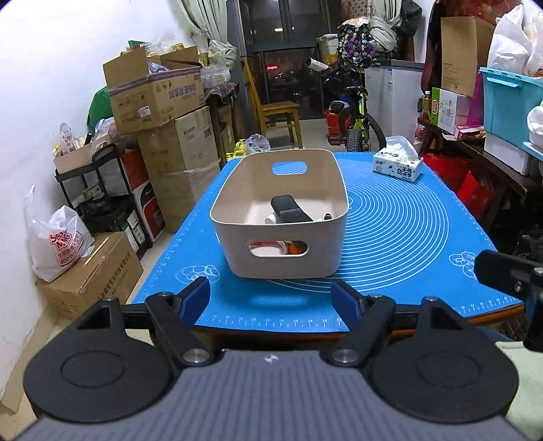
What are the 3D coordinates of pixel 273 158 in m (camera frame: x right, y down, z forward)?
(0.003, -0.147, 0.579)

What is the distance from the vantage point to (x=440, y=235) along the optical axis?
430mm

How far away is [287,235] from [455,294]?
11.22 inches

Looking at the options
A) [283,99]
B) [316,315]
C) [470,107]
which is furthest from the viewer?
[283,99]

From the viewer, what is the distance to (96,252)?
0.918 metres

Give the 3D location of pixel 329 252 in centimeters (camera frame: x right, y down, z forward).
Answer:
(8.0, 4.2, 34.8)

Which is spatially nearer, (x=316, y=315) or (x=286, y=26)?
(x=316, y=315)

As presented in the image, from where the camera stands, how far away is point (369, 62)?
1.361 metres

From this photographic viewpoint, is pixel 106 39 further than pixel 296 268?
Yes

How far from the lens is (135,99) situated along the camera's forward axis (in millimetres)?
883

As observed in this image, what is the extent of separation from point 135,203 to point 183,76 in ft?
2.259

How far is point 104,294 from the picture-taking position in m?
0.833

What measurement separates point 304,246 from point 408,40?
2396mm

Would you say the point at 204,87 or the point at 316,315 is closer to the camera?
the point at 316,315

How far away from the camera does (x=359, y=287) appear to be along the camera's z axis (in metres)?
0.362

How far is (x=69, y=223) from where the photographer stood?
0.855 m

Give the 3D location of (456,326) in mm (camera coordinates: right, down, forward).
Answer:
(64, 36, 65)

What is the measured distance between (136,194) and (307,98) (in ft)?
9.237

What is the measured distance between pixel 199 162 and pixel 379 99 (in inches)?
54.49

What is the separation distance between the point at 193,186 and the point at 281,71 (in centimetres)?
259.9

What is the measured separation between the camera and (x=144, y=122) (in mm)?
942

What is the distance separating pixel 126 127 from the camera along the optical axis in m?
0.962

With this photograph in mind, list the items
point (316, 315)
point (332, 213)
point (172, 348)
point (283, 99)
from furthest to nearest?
point (283, 99) > point (332, 213) > point (316, 315) > point (172, 348)
